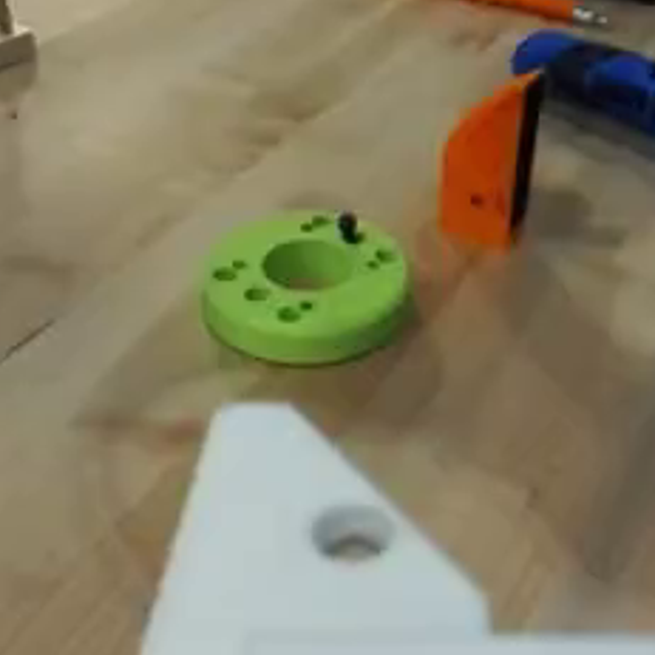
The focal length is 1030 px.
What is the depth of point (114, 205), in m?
0.494
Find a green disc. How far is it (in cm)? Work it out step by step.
Location: (307, 290)
Opposite edges: (205, 287), (409, 287)
Span in the image = 409 - 205 = 204 px
Actual span: about 8.3 cm
Distance = focal length * actual span / span in the image = 1030 * 8.3 / 204 = 41.9 cm
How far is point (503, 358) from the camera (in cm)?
43.1
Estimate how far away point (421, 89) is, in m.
0.627
